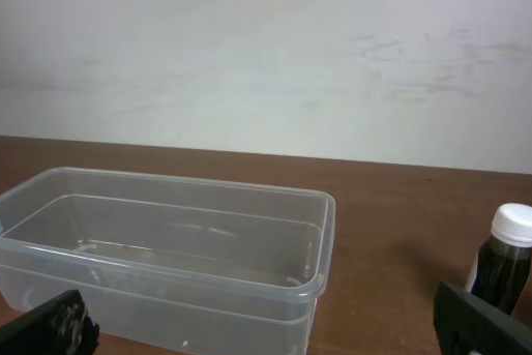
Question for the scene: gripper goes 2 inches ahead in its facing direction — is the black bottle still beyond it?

yes

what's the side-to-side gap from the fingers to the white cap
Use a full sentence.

Laterally, the white cap lies away from the gripper tips by 7.8 inches right.

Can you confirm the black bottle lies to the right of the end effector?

yes

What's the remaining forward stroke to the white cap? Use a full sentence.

The forward offset of the white cap from the gripper's fingertips along the tool axis is 5.4 inches.

